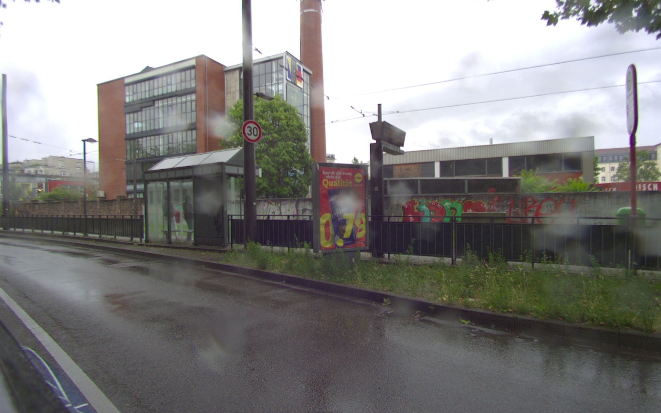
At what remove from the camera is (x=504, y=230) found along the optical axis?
6708 mm

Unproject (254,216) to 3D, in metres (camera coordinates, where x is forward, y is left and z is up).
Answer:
(22.27, 4.58, -0.72)

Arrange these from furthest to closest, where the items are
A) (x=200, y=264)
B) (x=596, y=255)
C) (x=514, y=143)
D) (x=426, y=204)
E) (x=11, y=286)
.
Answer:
(x=514, y=143) > (x=426, y=204) > (x=200, y=264) > (x=11, y=286) > (x=596, y=255)

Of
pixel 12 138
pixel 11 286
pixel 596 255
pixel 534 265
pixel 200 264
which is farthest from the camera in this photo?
pixel 12 138

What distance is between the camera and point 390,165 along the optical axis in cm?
2435

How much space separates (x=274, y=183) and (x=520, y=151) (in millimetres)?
20459

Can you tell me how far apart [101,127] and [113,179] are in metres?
7.33

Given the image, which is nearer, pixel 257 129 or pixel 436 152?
pixel 257 129

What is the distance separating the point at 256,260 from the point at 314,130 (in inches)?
138

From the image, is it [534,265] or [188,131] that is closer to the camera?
[534,265]

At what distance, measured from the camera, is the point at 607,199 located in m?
15.0

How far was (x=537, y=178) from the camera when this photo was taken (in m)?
16.9

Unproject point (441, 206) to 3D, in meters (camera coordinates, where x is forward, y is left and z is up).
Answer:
(16.58, -5.63, -0.05)

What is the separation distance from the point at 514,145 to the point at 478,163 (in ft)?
7.37

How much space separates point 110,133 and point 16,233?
28204 mm

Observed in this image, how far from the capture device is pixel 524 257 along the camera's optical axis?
654 centimetres

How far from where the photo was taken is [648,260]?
18.6 feet

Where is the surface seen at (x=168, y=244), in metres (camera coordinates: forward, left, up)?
(11.93, 5.46, -1.32)

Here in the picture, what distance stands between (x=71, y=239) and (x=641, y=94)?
20.4 meters

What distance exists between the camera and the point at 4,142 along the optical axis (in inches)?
885

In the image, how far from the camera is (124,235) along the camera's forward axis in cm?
1356

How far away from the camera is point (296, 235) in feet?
29.9

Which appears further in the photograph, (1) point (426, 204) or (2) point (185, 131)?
(2) point (185, 131)
